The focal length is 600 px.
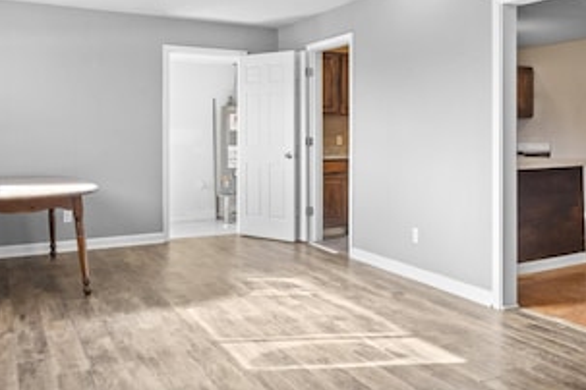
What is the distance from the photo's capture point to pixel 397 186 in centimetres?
476

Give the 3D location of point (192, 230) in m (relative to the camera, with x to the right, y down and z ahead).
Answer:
(-1.12, 0.38, 6.98)

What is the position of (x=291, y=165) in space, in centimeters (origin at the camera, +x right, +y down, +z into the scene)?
(-1, -32, 612)

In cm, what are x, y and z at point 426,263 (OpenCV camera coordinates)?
(100, 50, 448)

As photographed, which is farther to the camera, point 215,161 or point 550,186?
point 215,161

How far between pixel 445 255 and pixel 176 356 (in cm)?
202

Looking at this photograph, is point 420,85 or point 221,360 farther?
point 420,85

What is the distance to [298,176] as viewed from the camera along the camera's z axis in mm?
6187

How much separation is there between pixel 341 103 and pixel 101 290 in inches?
145

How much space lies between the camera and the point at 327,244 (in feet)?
19.9

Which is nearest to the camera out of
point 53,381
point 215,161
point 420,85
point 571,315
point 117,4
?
point 53,381

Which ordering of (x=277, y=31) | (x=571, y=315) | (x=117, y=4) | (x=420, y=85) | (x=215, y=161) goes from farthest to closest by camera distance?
(x=215, y=161) → (x=277, y=31) → (x=117, y=4) → (x=420, y=85) → (x=571, y=315)

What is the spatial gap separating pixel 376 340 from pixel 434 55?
6.90 feet

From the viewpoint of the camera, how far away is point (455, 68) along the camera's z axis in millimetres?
4027

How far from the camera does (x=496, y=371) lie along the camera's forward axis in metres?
2.86

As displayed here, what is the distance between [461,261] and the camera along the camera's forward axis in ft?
13.5

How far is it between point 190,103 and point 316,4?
2911 millimetres

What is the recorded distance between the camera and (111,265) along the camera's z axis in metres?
5.26

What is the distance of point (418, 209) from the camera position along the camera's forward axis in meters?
4.52

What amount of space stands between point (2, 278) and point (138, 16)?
8.90 ft

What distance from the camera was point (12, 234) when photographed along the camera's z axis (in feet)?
18.4

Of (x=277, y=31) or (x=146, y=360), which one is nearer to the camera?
(x=146, y=360)

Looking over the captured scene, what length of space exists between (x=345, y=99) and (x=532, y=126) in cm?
301
